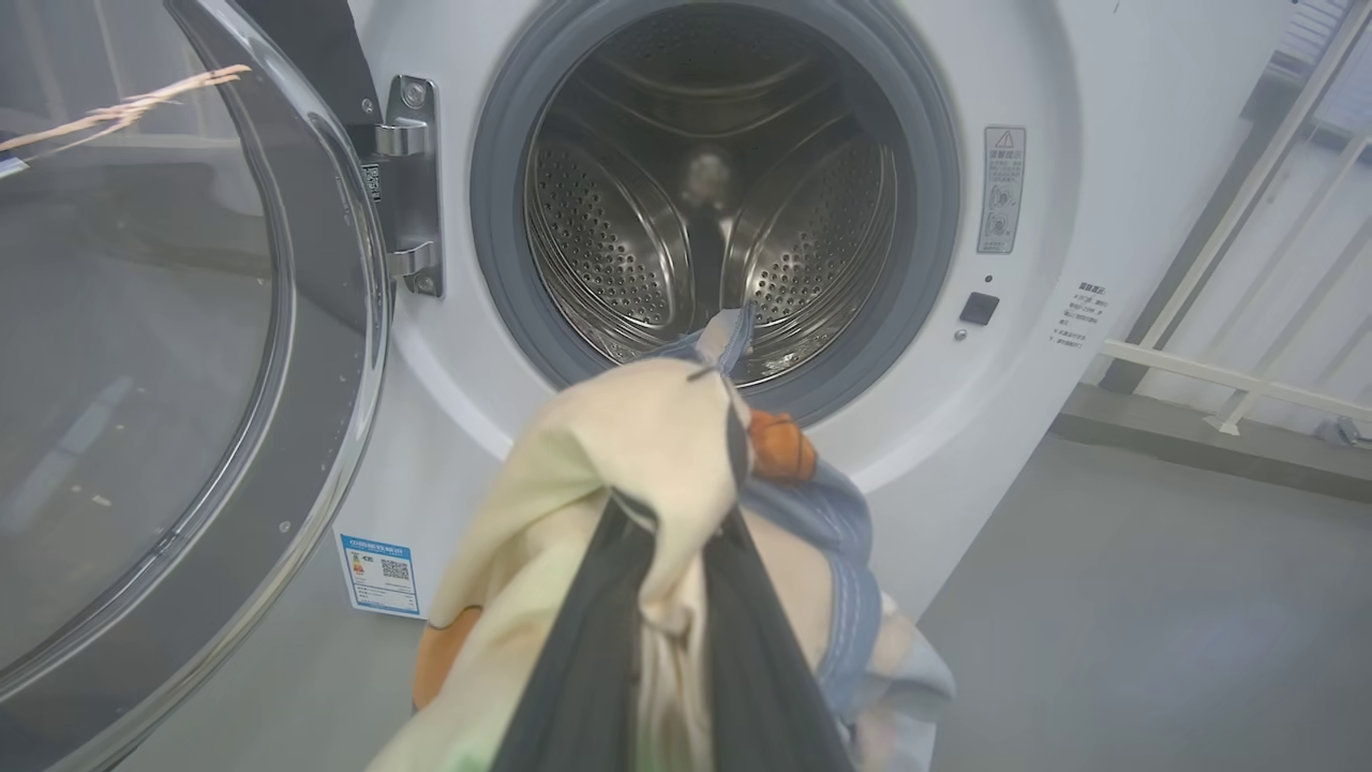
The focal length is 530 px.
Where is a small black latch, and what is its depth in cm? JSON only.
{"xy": [979, 309], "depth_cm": 39.0}
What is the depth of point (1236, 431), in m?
1.392
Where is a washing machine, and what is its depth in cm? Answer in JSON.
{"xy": [478, 216], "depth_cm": 36.7}
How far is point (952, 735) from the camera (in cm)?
57.1
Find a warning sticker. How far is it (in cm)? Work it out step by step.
Position in the image: (1002, 135)
Endpoints: (998, 252), (1006, 127)
Size in pixels = sqrt((1006 - 998)^2 + (252 - 127)^2) = 125 px
Real size ≈ 8.2 cm
Depth = focal length * real size / size in pixels = 530 * 8.2 / 125 = 34.8 cm
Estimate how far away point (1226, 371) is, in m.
1.347
